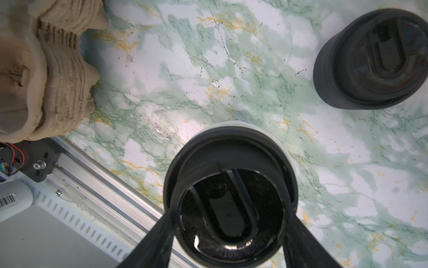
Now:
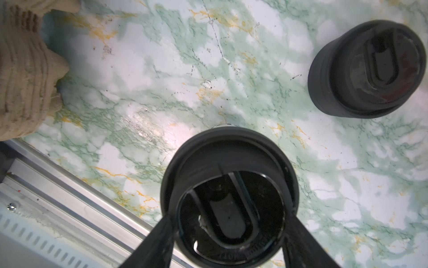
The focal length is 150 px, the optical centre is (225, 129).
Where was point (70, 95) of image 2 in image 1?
[101, 99]
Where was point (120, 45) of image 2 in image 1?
[139, 54]
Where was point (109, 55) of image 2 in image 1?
[131, 63]
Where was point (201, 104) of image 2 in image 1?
[210, 102]
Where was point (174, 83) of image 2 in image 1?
[186, 84]
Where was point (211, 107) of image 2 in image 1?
[219, 104]
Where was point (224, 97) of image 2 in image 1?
[231, 95]
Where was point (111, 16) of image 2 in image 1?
[132, 29]
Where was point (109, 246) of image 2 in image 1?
[134, 230]
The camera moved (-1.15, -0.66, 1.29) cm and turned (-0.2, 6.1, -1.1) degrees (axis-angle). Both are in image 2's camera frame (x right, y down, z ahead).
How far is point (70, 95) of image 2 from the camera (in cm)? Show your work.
Same point in image 1: (101, 99)
Lens distortion: small
Without the rotation = (101, 99) rotated by (0.2, -6.1, 1.1) degrees = (72, 93)
Disparity in x = 72 − 70 = 2 px, too small to triangulate
Estimated depth ≈ 18.3 cm
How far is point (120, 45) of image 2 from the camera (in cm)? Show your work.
Same point in image 1: (139, 54)
Lens distortion: small, but non-square pixels can throw off triangulation
Estimated depth ≈ 17.5 cm
